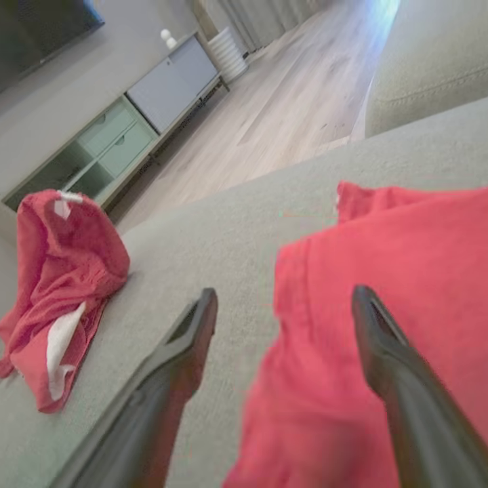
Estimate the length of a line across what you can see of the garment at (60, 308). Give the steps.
Physical size ≈ 19.2 cm
Edge pixels: (41, 411), (81, 195)
Size in pixels = √((81 - 41)² + (411 - 195)²) = 220 px
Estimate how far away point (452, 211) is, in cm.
12.4
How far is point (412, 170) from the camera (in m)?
0.224
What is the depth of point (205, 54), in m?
2.565
